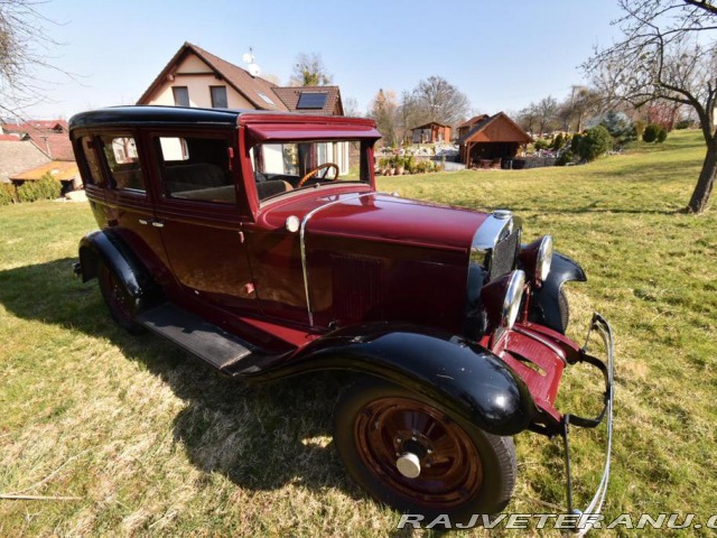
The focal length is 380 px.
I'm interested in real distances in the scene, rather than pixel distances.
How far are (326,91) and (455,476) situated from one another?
2286 cm

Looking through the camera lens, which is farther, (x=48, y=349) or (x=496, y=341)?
(x=48, y=349)

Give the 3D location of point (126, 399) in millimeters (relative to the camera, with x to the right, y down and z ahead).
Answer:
(-1845, 1037, 3024)

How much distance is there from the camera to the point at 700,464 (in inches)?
89.7

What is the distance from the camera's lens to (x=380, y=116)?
4328cm

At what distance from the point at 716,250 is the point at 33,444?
333 inches

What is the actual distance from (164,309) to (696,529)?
13.1ft

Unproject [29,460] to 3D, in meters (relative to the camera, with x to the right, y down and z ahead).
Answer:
(-2.14, 1.24, 2.49)

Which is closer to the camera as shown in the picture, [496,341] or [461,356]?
[461,356]

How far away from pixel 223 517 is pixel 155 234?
2.32 metres

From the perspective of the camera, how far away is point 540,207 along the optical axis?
9684 millimetres

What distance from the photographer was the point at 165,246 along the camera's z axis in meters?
3.31

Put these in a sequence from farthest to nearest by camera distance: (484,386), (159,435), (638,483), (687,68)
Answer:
(687,68) > (159,435) > (638,483) > (484,386)

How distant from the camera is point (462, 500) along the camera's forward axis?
197 cm

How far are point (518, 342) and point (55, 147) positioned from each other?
165ft

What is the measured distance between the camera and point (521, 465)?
7.70 feet

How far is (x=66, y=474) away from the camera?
238 cm

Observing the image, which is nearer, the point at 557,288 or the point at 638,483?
the point at 638,483

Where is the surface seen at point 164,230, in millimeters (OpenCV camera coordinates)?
(-1636, -326, 3202)

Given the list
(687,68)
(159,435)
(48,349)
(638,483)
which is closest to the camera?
(638,483)

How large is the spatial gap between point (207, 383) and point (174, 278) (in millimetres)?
1006

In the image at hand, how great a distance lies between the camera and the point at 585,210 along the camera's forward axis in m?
9.02

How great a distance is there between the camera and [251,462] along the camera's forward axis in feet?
7.98
